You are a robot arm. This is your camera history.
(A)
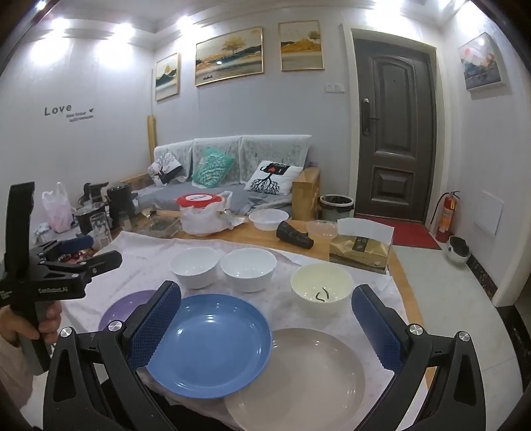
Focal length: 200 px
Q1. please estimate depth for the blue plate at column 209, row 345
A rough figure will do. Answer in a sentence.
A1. The camera is separated from the blue plate at column 209, row 345 by 0.3 m.

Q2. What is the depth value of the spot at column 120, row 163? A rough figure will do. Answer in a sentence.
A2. The camera depth at the spot at column 120, row 163 is 1.8 m.

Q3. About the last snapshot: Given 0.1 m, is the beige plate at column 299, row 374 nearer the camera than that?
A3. Nope.

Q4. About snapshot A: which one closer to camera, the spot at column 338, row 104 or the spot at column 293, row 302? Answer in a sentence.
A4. Measured from the camera, the closer of the spot at column 338, row 104 and the spot at column 293, row 302 is the spot at column 293, row 302.

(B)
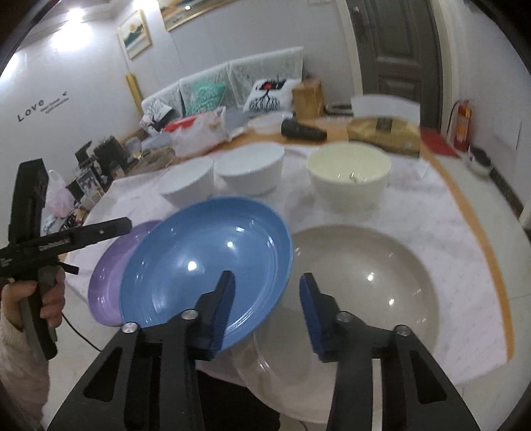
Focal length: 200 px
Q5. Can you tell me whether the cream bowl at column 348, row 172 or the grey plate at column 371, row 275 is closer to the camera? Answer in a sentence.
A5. In the comparison between the cream bowl at column 348, row 172 and the grey plate at column 371, row 275, the closer to the camera is the grey plate.

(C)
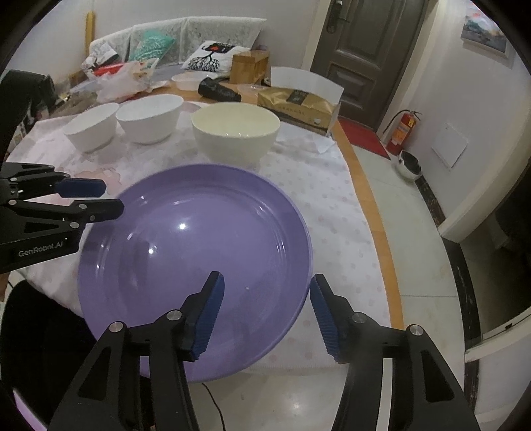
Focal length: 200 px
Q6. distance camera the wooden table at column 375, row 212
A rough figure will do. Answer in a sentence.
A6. The z-distance from the camera to the wooden table at column 375, row 212 is 0.3 m.

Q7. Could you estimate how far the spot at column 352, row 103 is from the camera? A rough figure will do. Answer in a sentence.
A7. Looking through the camera, the spot at column 352, row 103 is about 1.7 m away.

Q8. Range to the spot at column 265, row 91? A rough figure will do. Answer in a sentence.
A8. The camera's distance to the spot at column 265, row 91 comes out to 0.4 m.

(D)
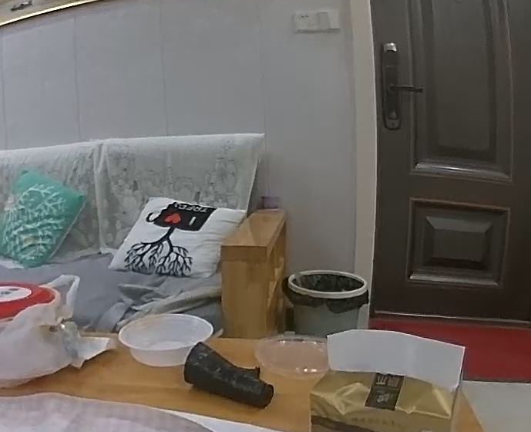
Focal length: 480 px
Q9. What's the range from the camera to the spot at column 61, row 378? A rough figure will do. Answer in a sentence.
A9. The spot at column 61, row 378 has a depth from the camera of 0.6 m.

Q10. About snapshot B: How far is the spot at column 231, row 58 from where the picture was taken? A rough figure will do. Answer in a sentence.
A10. As far as I can tell, the spot at column 231, row 58 is 1.4 m from the camera.

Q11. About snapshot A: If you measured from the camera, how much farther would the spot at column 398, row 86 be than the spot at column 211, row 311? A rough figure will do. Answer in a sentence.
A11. The range offset of the spot at column 398, row 86 beyond the spot at column 211, row 311 is 1.0 m.

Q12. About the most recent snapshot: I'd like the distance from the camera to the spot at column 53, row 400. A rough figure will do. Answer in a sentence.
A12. The photo places the spot at column 53, row 400 at a depth of 0.5 m.

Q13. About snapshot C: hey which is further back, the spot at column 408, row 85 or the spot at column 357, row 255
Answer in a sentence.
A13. Of the spot at column 408, row 85 and the spot at column 357, row 255, the one with the larger depth is the spot at column 408, row 85.

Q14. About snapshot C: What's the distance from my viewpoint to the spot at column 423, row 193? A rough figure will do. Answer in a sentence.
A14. In camera coordinates, the spot at column 423, row 193 has a depth of 1.3 m.

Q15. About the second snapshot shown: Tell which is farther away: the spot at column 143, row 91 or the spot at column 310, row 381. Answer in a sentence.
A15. Ranking the spot at column 143, row 91 and the spot at column 310, row 381 by depth, the farther comes out as the spot at column 143, row 91.

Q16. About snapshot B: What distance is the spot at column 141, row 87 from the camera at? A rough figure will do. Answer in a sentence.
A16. The photo places the spot at column 141, row 87 at a depth of 1.7 m.

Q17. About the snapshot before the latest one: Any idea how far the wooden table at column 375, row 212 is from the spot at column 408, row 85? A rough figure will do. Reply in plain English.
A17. Straight-line distance, the wooden table at column 375, row 212 to the spot at column 408, row 85: 2.0 m.

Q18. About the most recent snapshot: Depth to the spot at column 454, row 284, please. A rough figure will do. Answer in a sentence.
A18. In camera coordinates, the spot at column 454, row 284 has a depth of 2.1 m.

